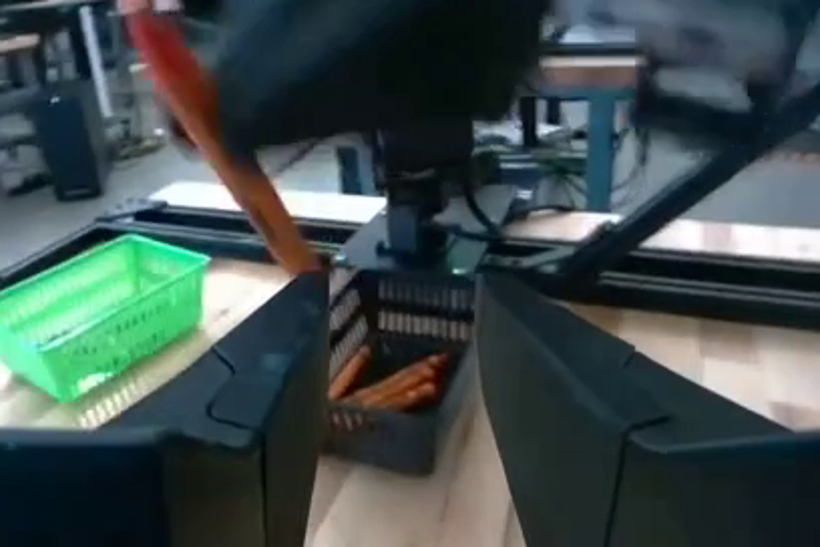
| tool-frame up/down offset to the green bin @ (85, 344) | 20 centimetres down |
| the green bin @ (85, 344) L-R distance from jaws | 19 centimetres to the left |
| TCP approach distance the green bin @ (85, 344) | 29 centimetres |
